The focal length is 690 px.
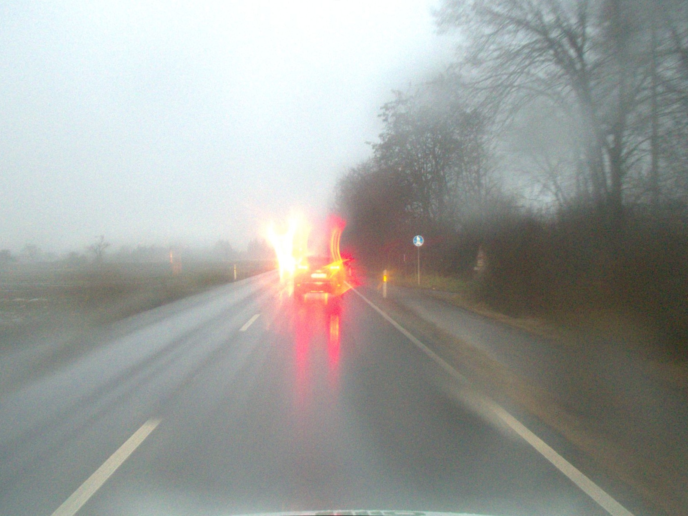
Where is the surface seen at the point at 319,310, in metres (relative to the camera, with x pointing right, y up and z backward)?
(-0.83, -1.69, -23.32)

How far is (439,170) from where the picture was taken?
48853 mm

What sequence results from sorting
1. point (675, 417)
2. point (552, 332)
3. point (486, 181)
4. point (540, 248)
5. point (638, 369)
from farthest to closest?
point (486, 181) > point (540, 248) > point (552, 332) > point (638, 369) > point (675, 417)

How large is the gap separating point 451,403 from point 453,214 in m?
42.6

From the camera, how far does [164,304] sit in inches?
1017

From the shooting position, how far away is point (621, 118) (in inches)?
1033

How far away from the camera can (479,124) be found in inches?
1024

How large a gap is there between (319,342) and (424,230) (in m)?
19.5

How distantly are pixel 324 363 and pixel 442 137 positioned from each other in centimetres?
2496

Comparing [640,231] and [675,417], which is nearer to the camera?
[675,417]

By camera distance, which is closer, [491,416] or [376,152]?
[491,416]

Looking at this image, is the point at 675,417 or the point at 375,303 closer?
the point at 675,417

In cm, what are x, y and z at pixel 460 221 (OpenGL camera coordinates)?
(790, 235, -4733)

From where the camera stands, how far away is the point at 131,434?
6225mm

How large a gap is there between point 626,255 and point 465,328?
3915 mm

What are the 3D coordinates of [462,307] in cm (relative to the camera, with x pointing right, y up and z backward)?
(416, -165, -2457)

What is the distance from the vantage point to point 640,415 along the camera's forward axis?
25.4 feet

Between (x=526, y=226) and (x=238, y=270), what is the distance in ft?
103

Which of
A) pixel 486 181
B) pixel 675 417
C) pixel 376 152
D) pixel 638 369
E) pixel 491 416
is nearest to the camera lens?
pixel 491 416

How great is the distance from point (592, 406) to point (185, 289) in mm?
36743

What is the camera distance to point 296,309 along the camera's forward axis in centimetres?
2336

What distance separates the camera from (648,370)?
11.1 metres

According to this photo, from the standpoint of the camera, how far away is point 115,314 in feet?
68.2
